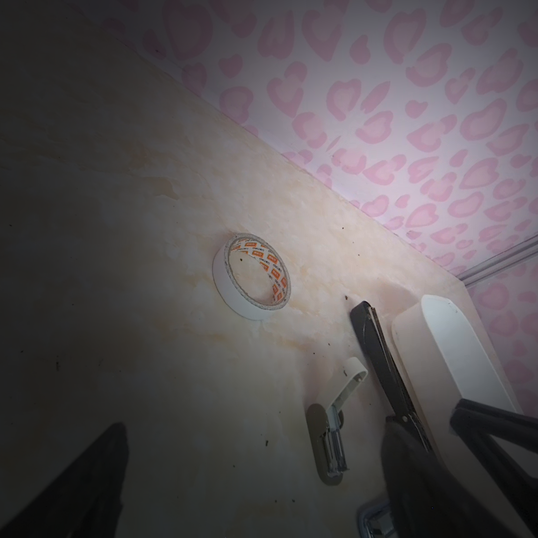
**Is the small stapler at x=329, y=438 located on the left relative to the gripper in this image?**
No.

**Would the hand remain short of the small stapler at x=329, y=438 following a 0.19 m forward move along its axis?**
No.

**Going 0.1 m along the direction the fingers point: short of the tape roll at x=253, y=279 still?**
Yes.

